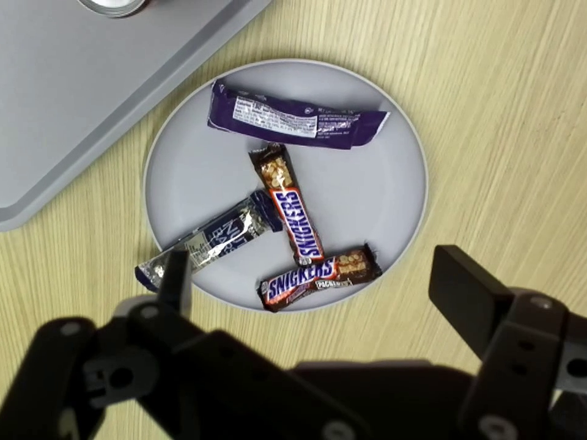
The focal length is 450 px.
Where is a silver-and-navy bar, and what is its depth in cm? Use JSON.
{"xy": [214, 239], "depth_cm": 43.1}
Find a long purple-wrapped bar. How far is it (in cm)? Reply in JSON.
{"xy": [293, 120], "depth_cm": 37.2}
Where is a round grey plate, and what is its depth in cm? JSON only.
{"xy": [369, 195], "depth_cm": 42.6}
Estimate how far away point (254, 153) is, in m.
0.394
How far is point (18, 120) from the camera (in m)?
0.410
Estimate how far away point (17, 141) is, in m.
0.420
